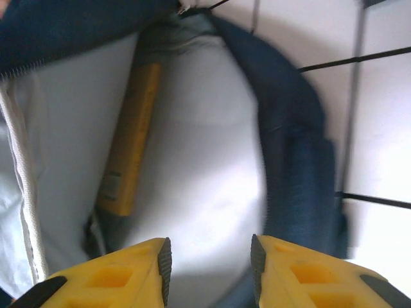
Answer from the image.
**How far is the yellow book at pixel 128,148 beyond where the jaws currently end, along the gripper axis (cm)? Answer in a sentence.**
Depth-wise, along the approach, the yellow book at pixel 128,148 lies in front of the fingers by 23.0 centimeters.

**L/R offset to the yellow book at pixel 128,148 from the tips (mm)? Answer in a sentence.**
To be in line with the yellow book at pixel 128,148, the fingertips should slide 102 millimeters left.

